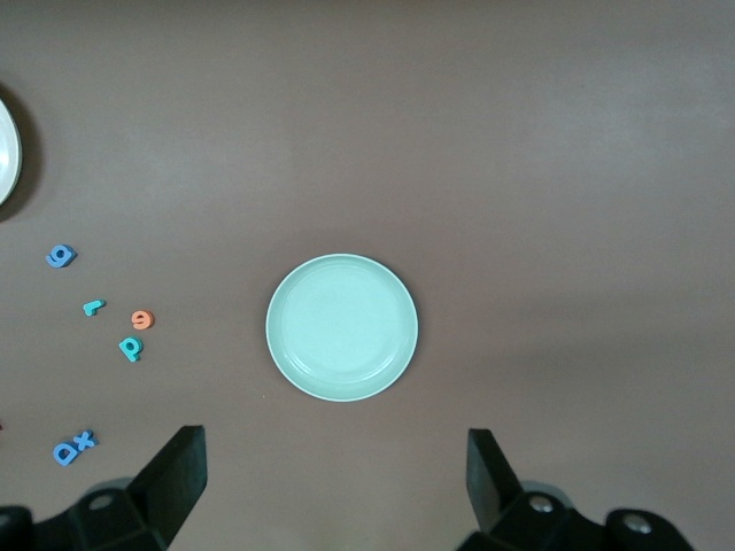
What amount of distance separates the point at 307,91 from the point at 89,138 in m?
0.291

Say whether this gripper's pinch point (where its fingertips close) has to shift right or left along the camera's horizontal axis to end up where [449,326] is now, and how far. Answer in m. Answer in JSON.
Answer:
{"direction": "right", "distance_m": 0.118}

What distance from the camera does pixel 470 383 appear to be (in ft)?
2.015

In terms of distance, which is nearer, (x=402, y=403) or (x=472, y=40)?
(x=472, y=40)

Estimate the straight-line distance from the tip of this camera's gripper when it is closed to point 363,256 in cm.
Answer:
43.8

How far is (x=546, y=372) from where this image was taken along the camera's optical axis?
2.004 ft

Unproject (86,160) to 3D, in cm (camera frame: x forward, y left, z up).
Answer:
(57.7, 37.2, 15.4)

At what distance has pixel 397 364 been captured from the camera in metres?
0.594

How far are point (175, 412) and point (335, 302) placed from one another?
28.1 cm

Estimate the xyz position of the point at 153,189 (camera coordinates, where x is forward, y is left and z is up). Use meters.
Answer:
(0.582, 0.286, 0.115)

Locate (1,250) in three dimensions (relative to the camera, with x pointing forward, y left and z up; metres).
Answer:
(0.594, 0.498, 0.036)

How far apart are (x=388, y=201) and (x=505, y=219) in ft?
0.511

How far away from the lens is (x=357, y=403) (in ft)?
2.034

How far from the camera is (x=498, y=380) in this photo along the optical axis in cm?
61.3

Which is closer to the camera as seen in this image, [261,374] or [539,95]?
[539,95]

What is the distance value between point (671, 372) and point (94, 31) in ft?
2.899

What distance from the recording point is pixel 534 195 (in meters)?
0.579

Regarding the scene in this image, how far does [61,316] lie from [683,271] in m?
0.849

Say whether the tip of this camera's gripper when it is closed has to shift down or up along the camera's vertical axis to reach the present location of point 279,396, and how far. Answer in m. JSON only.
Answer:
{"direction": "down", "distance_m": 0.107}

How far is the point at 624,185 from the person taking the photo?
22.67 inches

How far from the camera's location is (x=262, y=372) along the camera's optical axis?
2.021 ft

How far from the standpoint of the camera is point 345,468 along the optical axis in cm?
63.4

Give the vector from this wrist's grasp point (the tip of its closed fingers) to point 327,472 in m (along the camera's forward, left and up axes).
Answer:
(0.471, 0.050, -0.220)

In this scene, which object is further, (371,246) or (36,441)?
(36,441)

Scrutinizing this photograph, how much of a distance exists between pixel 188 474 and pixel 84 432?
62.4cm
